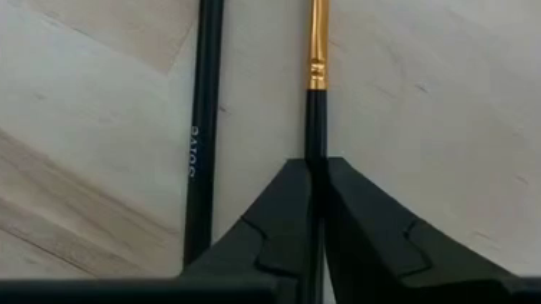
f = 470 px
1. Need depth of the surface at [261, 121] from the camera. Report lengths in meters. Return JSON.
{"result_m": 0.107}
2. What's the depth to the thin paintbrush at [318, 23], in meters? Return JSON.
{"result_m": 0.103}
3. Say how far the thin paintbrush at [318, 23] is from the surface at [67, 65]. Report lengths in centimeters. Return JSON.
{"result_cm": 5.7}
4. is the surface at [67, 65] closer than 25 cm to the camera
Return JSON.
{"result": true}
